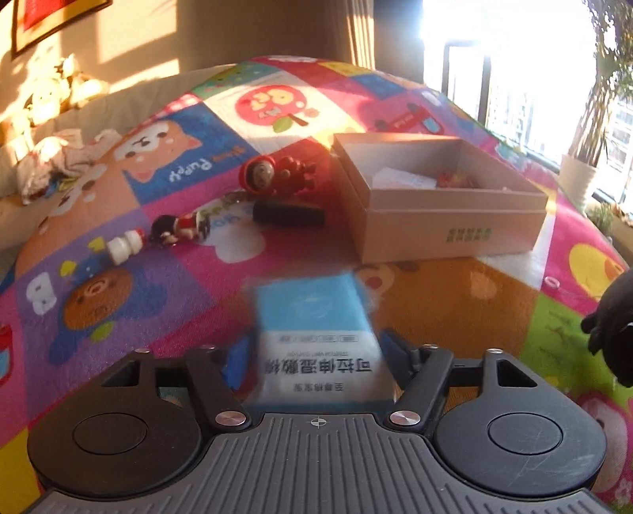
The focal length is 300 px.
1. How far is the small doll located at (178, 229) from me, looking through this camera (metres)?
0.271 m
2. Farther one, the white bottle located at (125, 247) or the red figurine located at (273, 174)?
The red figurine
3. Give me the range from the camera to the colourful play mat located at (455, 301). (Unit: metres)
0.212 m
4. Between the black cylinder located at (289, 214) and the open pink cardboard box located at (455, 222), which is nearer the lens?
The open pink cardboard box
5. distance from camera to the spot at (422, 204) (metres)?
0.215 m
